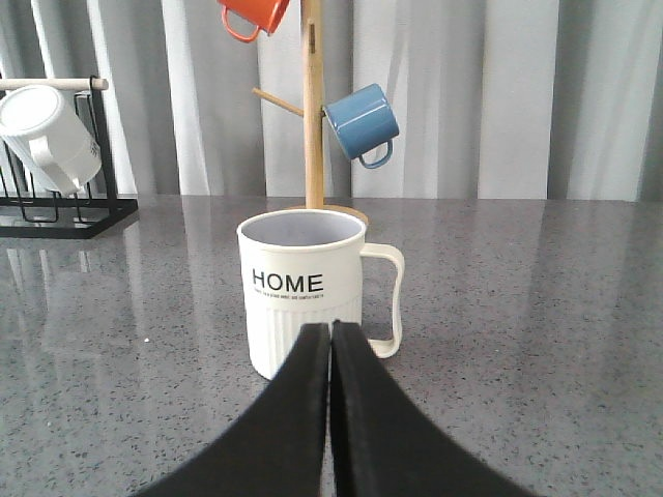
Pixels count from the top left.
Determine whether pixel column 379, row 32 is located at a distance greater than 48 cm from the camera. yes
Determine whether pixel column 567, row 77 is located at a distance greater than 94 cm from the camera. no
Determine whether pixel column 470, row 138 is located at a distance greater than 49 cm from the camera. yes
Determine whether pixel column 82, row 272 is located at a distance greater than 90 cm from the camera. no
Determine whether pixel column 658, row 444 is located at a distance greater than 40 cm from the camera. no
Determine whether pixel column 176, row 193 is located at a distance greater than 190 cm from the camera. no
